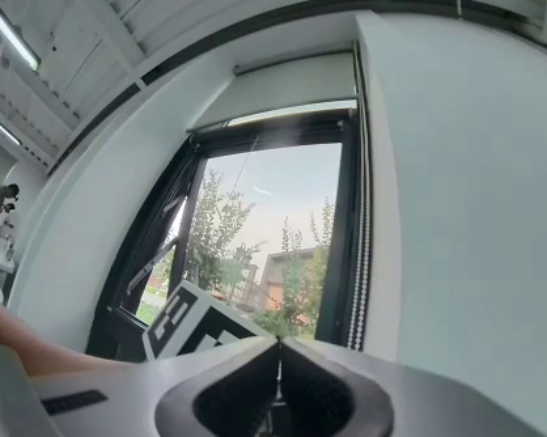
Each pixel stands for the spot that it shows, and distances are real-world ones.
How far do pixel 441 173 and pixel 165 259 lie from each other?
2.889 ft

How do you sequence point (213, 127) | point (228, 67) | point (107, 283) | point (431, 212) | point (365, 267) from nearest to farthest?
point (431, 212) → point (365, 267) → point (107, 283) → point (213, 127) → point (228, 67)

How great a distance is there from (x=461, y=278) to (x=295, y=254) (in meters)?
0.539

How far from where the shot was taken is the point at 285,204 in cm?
68.6

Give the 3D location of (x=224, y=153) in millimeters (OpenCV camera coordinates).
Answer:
(-225, -299, 885)

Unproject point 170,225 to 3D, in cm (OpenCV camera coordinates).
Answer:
(-43.5, 2.4, 78.9)

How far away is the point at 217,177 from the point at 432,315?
0.885 m

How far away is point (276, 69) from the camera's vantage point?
0.973 metres

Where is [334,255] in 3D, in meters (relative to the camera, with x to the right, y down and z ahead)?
(0.120, 0.072, 0.371)

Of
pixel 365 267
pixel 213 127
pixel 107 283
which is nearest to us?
pixel 365 267

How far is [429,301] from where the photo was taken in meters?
0.073

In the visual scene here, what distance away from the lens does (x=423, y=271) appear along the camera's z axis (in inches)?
3.24

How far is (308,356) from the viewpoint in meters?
0.073

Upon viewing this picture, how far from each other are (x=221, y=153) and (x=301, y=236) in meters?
0.556

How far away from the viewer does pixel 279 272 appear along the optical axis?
59.9 centimetres

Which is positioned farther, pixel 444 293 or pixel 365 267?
pixel 365 267

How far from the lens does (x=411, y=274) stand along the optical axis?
84 mm

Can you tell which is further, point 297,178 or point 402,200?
point 297,178

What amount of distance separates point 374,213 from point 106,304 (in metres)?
0.823

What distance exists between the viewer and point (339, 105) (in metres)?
0.612

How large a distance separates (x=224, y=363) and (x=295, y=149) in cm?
79.1

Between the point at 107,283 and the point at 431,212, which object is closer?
the point at 431,212

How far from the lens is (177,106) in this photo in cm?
80.3
